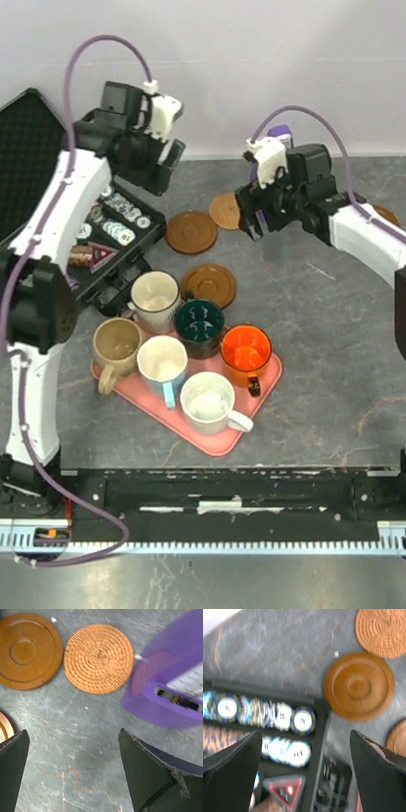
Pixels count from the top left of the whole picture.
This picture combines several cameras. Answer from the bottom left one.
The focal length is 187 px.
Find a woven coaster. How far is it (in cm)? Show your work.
Location: (98, 657)
Edge pixels: (99, 623), (99, 694)
Apparent span = 694 - 623 = 71 px
True span: about 10.0 cm
Depth = focal length * true span / apparent span = 187 * 10.0 / 71 = 26.3 cm
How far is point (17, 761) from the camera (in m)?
0.118
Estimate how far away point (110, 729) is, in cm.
25.5
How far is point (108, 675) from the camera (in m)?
0.254
